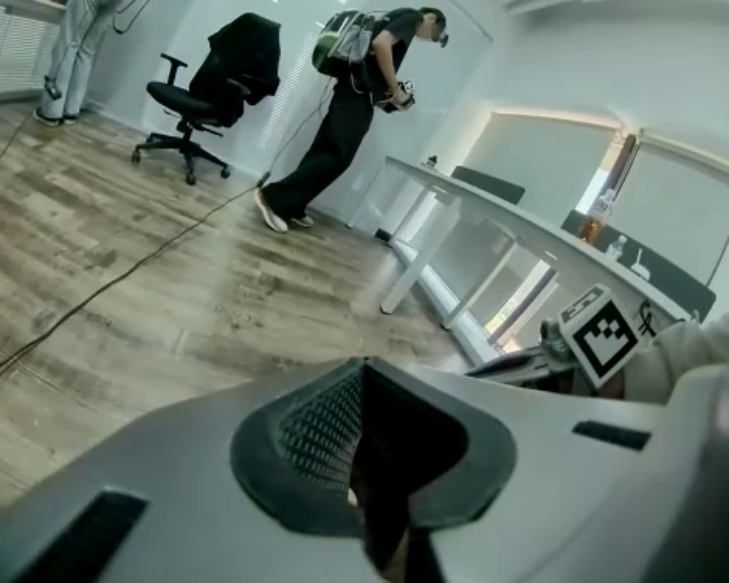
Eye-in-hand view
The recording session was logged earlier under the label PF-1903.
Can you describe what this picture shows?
A tilted wide-angle view from a gripper shows a bright room with a wood-look floor, a black office chair, a long white table, and a person with a backpack leaning over a device in their hands.

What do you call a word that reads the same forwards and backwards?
A palindrome

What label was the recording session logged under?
The session was logged under the label PF-1903.

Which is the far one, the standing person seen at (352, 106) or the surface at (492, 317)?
the surface at (492, 317)

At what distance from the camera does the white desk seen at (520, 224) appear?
0.65 m

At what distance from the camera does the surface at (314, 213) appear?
1.91 m

